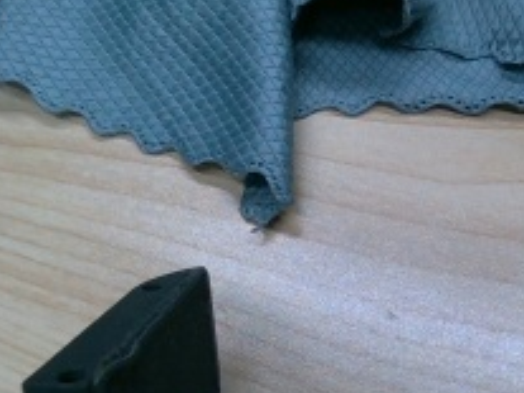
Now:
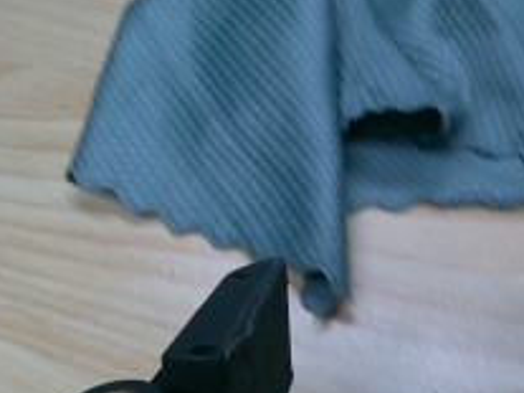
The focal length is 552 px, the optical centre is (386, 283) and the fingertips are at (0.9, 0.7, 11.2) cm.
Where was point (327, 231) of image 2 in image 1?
[271, 132]
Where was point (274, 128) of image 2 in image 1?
[213, 15]
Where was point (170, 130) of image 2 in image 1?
[94, 20]
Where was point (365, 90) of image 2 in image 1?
out of view
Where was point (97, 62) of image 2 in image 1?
out of view
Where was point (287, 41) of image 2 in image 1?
out of view
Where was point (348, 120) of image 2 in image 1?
[297, 7]
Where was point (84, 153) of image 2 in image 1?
out of view
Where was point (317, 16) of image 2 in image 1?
out of view
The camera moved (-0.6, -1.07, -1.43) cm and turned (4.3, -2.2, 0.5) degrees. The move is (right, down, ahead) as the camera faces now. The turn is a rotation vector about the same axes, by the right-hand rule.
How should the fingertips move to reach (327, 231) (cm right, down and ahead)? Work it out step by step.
In image 1: (271, 132)
Lens distortion: small
Corrected for the turn = (271, 132) rotated by (-4.3, 2.2, -0.5) degrees = (294, 178)
Parallax in y = 178 - 231 = -53 px
Pixels from centre = 178 - 283 = -105 px
Depth = (focal length · move down - pixels from centre · move ahead) / parallax = (552 · (-1.07) - (-105) · (-1.43)) / (-53) = (-590.64 - 150.15) / (-53) = -740.79 / (-53) = 14.0 cm
Right of the camera = (x - centre x) · depth / focal length = (327 - 386) · 14.0 / 552 = -1.5 cm
Down from the camera = (y - centre y) · depth / focal length = (231 - 283) · 14.0 / 552 = -1.3 cm
Offset = (right, down, depth) - fingertips = (-1.5, -1.3, 14.0) - (0.9, 0.7, 11.2) = (-2.4, -2.0, 2.8) cm
Would closing now pinch that exact spot? no
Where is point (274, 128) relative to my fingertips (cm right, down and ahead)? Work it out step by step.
In image 1: (213, 15)
Lens distortion: small
Corrected for the turn = (213, 15) rotated by (-4.3, 2.2, -0.5) degrees = (239, 68)
Parallax in y = 68 - 128 = -60 px
Pixels from centre = 68 - 283 = -215 px
Depth = (focal length · move down - pixels from centre · move ahead) / parallax = (552 · (-1.07) - (-215) · (-1.43)) / (-60) = (-590.64 - 307.45) / (-60) = -898.09 / (-60) = 15.0 cm
Right of the camera = (x - centre x) · depth / focal length = (274 - 386) · 15.0 / 552 = -3.0 cm
Down from the camera = (y - centre y) · depth / focal length = (128 - 283) · 15.0 / 552 = -4.2 cm
Offset = (right, down, depth) - fingertips = (-3.0, -4.2, 15.0) - (0.9, 0.7, 11.2) = (-3.9, -4.9, 3.8) cm
Would closing now pinch that exact spot? no
